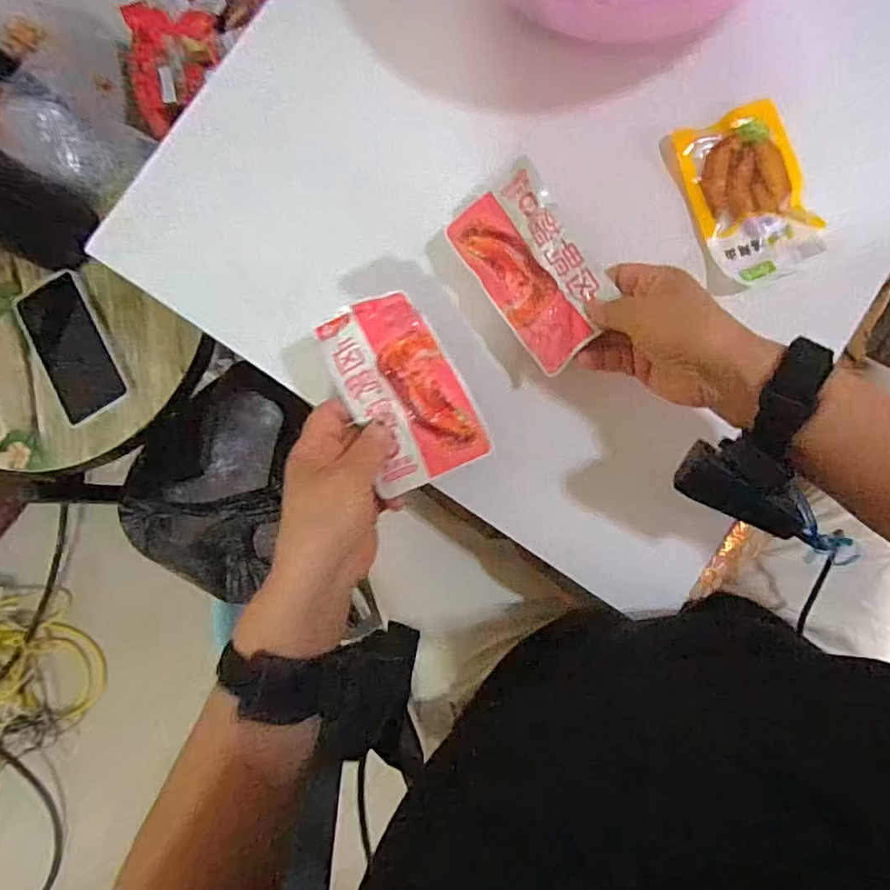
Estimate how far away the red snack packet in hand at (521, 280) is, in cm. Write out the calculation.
Endpoints: (481, 192), (588, 344)
Physical size ≈ 12.9 cm
Size in the image = √((588 - 481)² + (344 - 192)²) = 186 px
Focal length ≈ 570 px
Depth = focal length · physical size / size in the image = 570 · 12.9 / 186 = 39.5 cm
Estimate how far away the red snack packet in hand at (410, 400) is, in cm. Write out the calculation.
Endpoints: (359, 301), (440, 477)
Physical size ≈ 13.0 cm
Size in the image = √((440 - 359)² + (477 - 301)²) = 194 px
Depth = focal length · physical size / size in the image = 570 · 13.0 / 194 = 38.2 cm
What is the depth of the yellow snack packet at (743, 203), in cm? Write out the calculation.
Endpoints: (715, 122), (781, 275)
Physical size ≈ 12.4 cm
Size in the image = √((781 - 715)² + (275 - 122)²) = 167 px
Depth = focal length · physical size / size in the image = 570 · 12.4 / 167 = 42.3 cm
